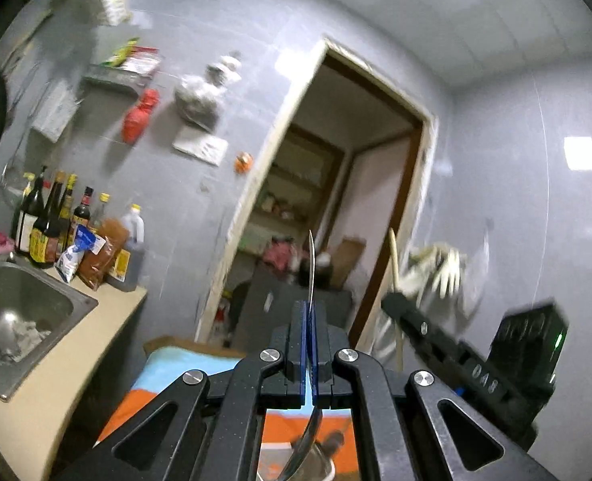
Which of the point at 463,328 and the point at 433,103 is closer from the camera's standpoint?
the point at 463,328

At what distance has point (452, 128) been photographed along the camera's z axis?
3.555 feet

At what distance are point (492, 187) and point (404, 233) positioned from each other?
48.1 centimetres

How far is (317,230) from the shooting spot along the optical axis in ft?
7.255

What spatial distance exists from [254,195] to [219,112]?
1.014ft

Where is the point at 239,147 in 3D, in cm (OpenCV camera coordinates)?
(-19.0, -31.1, 77.1)

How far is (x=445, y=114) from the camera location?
43.52 inches

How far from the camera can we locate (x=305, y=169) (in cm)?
227.3

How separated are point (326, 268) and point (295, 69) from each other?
1.108 meters

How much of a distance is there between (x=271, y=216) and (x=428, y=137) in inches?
58.02

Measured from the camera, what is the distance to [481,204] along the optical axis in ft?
2.712

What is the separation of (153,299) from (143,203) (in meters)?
0.312

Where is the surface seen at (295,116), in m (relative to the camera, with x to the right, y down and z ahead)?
(-0.013, -1.135, 2.052)

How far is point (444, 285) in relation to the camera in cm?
77.9

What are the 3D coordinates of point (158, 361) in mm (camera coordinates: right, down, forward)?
(-252, 218, 358)

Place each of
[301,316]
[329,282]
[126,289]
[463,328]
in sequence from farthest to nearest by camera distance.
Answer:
[329,282] > [463,328] > [126,289] > [301,316]

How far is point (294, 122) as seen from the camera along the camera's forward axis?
6.800ft

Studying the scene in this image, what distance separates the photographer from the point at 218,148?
73.9 cm

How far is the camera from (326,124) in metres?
2.130

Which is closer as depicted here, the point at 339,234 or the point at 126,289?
the point at 126,289

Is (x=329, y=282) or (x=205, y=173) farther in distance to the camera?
(x=329, y=282)

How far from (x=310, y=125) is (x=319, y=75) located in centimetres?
60.4

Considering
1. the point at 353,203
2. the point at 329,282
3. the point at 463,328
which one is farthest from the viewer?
the point at 353,203
